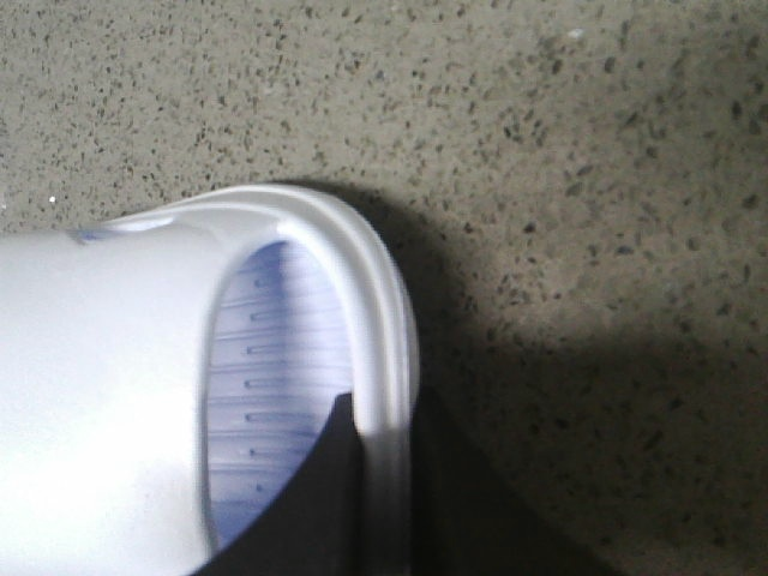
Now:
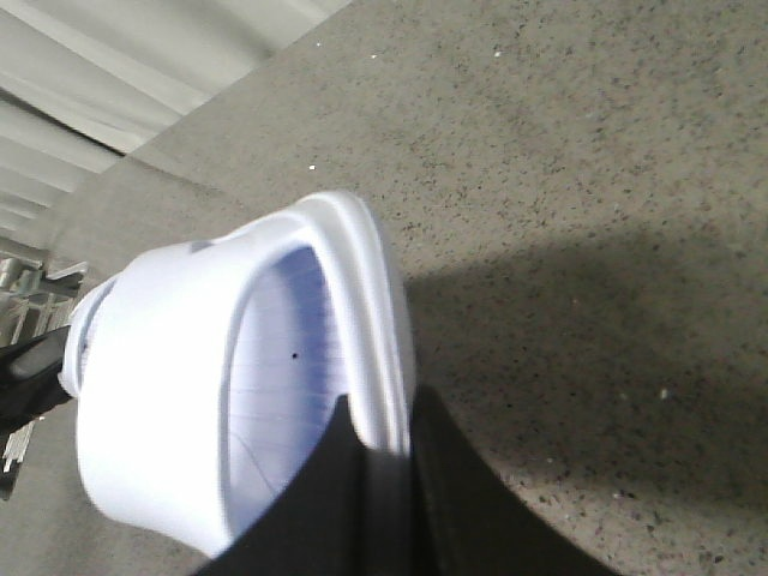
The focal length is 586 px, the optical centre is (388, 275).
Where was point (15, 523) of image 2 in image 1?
out of view
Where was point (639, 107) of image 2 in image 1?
out of view
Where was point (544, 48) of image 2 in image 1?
out of view
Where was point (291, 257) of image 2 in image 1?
moved
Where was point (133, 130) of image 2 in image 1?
out of view
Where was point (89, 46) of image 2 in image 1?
out of view
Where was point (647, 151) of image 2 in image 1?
out of view
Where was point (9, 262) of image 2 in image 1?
out of view
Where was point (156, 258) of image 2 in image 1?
moved
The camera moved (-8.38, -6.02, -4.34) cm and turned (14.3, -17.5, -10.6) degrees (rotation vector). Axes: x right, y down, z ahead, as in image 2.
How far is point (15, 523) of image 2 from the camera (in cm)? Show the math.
Match in image 1: out of view, so can't triangulate
Depth: about 71.5 cm
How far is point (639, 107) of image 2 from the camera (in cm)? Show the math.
Match in image 1: out of view, so can't triangulate
Depth: about 28.2 cm
